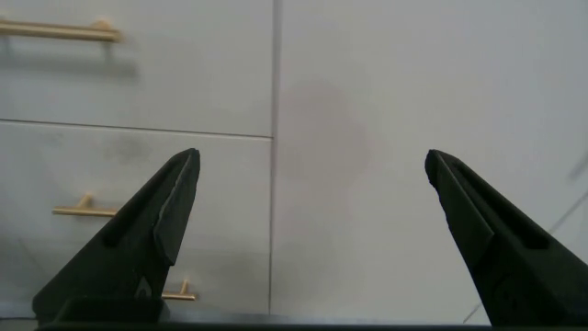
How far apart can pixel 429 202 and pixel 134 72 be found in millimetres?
384

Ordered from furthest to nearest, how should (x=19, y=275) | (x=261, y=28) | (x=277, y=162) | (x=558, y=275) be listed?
(x=19, y=275) → (x=277, y=162) → (x=261, y=28) → (x=558, y=275)

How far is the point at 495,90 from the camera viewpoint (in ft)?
0.950

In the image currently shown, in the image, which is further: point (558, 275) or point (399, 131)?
point (399, 131)

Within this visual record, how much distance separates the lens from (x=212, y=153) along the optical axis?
343mm

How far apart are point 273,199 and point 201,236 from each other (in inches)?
5.65

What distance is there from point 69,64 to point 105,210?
0.670 ft

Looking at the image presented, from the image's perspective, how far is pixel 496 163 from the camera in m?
0.355

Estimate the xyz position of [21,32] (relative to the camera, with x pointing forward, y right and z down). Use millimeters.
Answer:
(245, -223, -108)

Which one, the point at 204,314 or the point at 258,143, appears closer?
the point at 258,143

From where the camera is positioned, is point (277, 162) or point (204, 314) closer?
point (277, 162)

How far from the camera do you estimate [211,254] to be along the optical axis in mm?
491

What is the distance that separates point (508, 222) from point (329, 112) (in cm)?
23.6

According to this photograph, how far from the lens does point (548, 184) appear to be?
37.7 cm

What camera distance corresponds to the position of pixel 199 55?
0.878 ft

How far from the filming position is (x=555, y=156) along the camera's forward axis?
1.137ft

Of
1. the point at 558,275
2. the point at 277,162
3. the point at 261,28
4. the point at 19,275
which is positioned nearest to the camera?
the point at 558,275

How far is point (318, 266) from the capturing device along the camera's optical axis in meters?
0.517

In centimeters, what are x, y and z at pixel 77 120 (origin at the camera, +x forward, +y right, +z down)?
(31.1, -22.5, -4.6)

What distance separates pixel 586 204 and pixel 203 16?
20.89 inches

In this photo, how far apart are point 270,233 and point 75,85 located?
0.988ft

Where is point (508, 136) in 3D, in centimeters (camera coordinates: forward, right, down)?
(32.8, 23.7, -3.1)

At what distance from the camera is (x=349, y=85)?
28.7 cm
